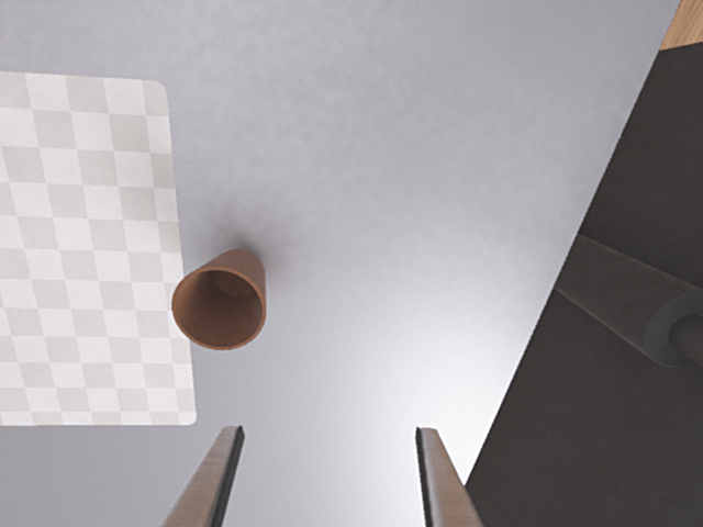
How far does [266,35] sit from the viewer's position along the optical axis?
0.331m

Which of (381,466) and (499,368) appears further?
(381,466)

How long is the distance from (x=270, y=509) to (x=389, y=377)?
0.771 ft

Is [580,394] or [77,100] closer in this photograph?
[77,100]

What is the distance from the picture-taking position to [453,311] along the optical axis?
42.7 centimetres

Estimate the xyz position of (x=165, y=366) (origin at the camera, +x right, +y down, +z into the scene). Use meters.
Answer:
(-0.195, 0.108, 0.426)

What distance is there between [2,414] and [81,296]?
0.173 metres

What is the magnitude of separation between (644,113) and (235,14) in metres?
0.604

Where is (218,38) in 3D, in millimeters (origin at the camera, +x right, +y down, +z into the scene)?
(-108, -182, 330)

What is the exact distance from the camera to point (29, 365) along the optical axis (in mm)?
416

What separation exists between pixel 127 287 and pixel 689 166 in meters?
0.675

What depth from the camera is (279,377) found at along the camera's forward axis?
1.444ft

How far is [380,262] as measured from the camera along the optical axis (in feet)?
1.324

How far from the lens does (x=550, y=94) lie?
0.361m

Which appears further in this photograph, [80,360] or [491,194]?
[80,360]

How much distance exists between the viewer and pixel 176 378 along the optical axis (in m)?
0.432

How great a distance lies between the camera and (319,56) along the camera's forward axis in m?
0.339
